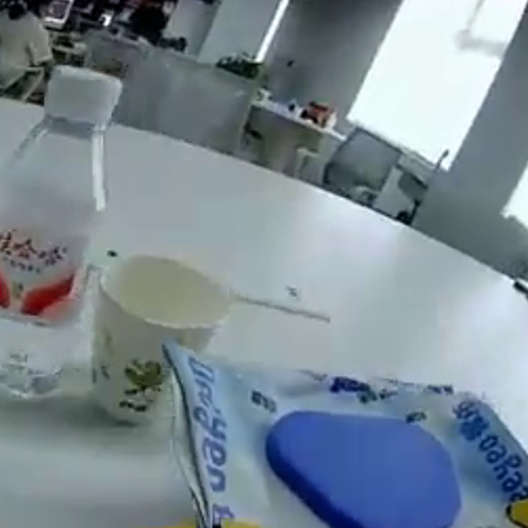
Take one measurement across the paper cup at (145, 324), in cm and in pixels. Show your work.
Actual size ~ 9.2 cm
Edge pixels: (95, 399), (184, 266)
Apparent size = sqrt((184 - 95)**2 + (399 - 266)**2) = 160 px
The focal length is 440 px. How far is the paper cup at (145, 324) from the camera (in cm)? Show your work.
Distance from the camera = focal length * actual size / apparent size = 440 * 9.2 / 160 = 25.3 cm
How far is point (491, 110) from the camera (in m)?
2.352
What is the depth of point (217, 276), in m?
0.445
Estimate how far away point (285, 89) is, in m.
5.441
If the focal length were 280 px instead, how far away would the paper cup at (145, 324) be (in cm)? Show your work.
Distance from the camera = focal length * actual size / apparent size = 280 * 9.2 / 160 = 16.1 cm
